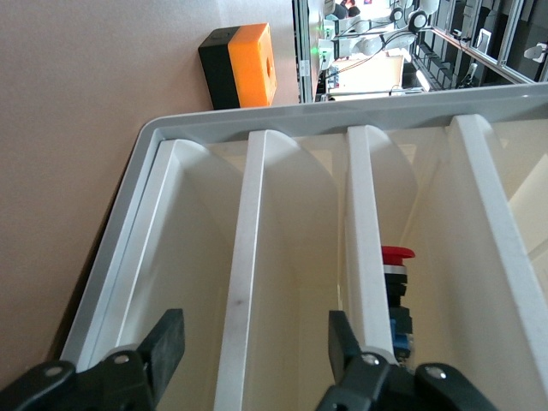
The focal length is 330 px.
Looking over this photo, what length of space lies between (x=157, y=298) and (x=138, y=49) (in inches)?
6.86

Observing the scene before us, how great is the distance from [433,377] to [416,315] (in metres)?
0.140

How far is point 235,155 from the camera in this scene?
253 millimetres

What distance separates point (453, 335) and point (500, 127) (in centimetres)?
14.2

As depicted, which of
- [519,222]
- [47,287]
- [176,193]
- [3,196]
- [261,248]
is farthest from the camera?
[519,222]

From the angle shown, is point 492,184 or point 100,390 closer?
point 100,390

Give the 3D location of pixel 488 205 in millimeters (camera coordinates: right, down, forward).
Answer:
(111, -2, 173)

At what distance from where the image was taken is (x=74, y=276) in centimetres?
17.7

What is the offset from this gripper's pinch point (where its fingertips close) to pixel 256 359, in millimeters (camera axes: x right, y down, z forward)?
(0, 16, 8)

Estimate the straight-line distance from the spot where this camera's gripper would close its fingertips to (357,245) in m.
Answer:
0.069

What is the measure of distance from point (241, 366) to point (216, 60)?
0.303 metres

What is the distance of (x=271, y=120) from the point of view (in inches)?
8.98

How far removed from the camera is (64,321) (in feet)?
0.557

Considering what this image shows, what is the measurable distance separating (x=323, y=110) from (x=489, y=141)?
11.7 centimetres

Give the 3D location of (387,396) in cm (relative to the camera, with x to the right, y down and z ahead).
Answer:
(3.4, 5.8, 10.2)

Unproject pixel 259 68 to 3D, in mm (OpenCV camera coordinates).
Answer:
(-19, -147, 348)

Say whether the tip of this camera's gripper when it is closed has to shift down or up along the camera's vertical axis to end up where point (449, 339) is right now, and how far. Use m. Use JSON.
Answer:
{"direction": "down", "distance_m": 0.021}

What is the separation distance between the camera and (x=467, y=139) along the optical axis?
0.653 ft

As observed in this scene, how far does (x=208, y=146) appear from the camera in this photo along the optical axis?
24.8cm

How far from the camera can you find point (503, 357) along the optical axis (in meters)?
0.152

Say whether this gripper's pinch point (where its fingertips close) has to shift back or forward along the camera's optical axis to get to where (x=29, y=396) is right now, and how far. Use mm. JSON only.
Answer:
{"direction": "back", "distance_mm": 73}

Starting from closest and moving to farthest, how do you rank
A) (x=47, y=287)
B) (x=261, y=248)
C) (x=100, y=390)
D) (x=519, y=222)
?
(x=100, y=390)
(x=47, y=287)
(x=261, y=248)
(x=519, y=222)

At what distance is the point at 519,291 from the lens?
14.6 cm

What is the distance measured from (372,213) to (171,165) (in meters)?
0.139

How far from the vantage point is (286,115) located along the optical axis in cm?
22.6

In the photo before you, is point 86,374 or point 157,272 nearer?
point 86,374

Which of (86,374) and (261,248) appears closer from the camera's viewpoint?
(86,374)
